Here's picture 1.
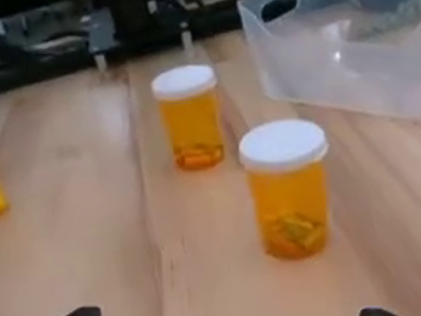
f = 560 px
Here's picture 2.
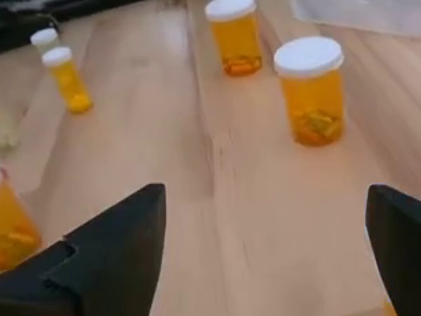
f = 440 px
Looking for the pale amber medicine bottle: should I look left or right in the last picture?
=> right
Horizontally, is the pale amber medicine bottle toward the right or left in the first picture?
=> right
